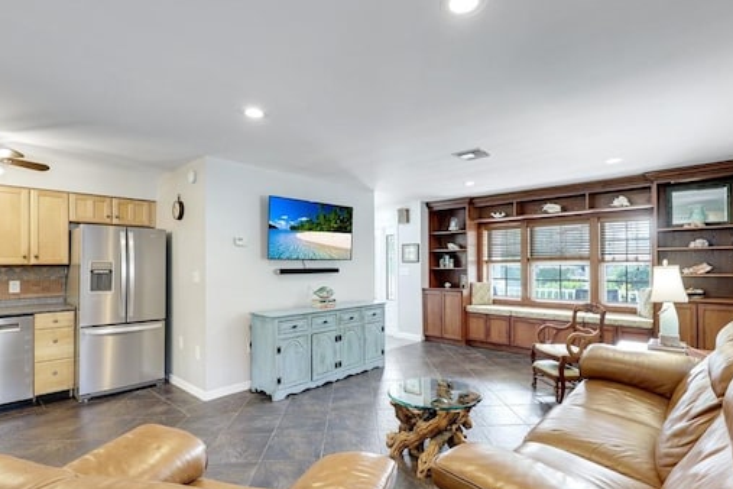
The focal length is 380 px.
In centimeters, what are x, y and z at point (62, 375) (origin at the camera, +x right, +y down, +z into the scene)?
(-291, 127, 373)

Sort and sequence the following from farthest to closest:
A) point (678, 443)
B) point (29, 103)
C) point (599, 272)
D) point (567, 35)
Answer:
point (599, 272) → point (29, 103) → point (567, 35) → point (678, 443)

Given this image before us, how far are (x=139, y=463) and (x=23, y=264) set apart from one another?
11.7 ft

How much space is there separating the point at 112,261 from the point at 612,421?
4.37 m

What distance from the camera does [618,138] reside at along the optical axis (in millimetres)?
3203

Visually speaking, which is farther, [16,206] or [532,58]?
[16,206]

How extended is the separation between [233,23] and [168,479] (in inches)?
72.6

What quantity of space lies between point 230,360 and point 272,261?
1.13 meters

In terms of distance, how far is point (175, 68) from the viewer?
217 centimetres

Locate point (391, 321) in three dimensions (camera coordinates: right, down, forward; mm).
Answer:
(490, 1509, 7264)

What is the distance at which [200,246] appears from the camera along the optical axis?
3857mm

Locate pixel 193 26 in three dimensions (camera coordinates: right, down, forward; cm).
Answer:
(-78, -97, 179)

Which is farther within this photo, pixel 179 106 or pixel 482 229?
pixel 482 229

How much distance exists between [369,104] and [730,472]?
243 centimetres

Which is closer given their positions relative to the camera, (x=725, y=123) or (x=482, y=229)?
(x=725, y=123)

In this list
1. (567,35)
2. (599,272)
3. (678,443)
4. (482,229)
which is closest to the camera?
(678,443)

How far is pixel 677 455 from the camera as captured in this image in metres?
1.48

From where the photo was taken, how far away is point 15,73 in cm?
224

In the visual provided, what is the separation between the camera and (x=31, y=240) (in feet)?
12.5

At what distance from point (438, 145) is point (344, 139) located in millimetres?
846

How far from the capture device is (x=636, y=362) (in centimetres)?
231

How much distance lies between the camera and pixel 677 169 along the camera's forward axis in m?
4.20

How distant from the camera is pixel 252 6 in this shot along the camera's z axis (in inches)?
64.8
